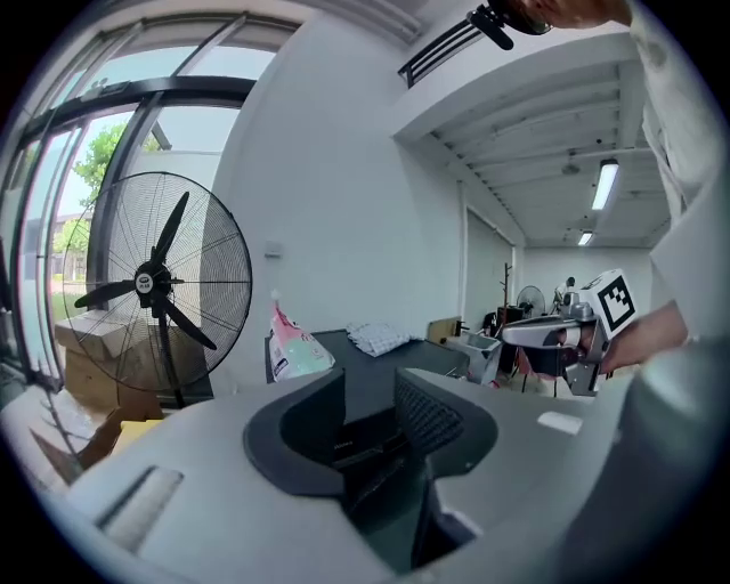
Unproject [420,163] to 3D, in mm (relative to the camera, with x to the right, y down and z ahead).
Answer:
(484, -1155, 1357)

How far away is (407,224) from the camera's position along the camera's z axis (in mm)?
1309

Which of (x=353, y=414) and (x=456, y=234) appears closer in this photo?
(x=353, y=414)

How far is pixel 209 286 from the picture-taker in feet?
1.763

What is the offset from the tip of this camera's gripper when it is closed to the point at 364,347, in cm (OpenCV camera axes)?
(-2.0, 14.2, 43.8)

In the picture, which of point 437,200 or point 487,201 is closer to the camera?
point 437,200

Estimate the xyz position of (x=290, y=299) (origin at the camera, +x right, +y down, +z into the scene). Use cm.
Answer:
(-42.3, 6.2, 88.8)

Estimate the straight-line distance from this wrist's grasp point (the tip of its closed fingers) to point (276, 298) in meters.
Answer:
0.410

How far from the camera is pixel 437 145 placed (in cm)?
139.1

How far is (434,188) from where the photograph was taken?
1477 mm

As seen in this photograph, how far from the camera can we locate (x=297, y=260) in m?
0.892

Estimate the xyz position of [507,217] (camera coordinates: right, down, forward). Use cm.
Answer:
(270.8, -138.4, 268.3)

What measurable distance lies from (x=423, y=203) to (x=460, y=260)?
2.663 feet

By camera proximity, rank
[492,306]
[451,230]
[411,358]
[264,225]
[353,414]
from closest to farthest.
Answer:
[353,414]
[411,358]
[264,225]
[451,230]
[492,306]

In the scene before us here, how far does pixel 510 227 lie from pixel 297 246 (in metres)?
4.156

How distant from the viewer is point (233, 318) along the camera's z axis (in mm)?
553

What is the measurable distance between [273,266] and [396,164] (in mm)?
1203

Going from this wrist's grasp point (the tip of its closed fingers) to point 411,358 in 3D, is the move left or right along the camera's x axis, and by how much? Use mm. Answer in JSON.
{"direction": "right", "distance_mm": 123}

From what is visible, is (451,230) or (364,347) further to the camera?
(451,230)

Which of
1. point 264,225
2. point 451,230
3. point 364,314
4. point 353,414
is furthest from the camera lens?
point 451,230

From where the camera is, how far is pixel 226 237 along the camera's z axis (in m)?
0.541

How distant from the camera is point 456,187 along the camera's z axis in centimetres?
172.2

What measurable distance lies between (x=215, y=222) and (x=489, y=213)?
3.373 metres

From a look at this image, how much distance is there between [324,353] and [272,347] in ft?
0.419

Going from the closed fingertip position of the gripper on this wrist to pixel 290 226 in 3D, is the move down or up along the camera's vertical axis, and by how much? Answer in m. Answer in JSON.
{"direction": "up", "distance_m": 0.387}

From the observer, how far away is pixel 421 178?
137.2cm

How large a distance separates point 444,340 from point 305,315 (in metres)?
1.382
